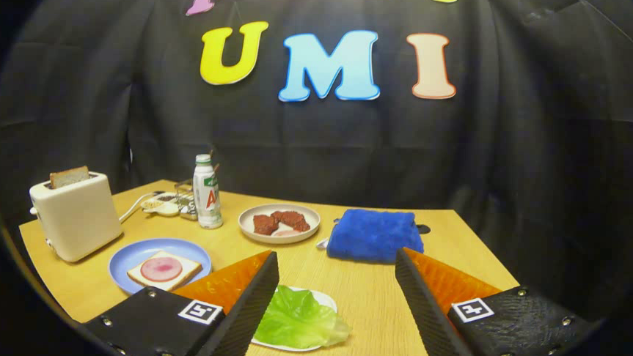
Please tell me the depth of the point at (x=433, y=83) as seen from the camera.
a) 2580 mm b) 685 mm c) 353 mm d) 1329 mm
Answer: b) 685 mm
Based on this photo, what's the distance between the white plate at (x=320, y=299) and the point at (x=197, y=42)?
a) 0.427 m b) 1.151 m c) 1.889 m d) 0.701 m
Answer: b) 1.151 m
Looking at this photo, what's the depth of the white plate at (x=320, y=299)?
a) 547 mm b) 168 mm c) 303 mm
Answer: c) 303 mm
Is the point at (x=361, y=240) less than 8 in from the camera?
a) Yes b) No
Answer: b) No
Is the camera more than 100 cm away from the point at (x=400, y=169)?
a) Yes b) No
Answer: b) No
